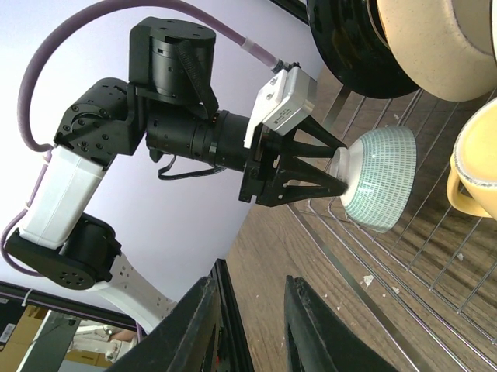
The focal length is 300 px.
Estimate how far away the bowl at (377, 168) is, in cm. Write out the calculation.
Real size ≈ 9.7 cm
Edges: (357, 222), (386, 127)
Apparent size = √((386 − 357)² + (222 − 127)²) = 99 px
Depth = focal length × real size / apparent size = 300 × 9.7 / 99 = 29.4 cm
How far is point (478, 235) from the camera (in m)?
0.267
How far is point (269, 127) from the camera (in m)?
0.257
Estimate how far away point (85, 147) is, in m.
0.304
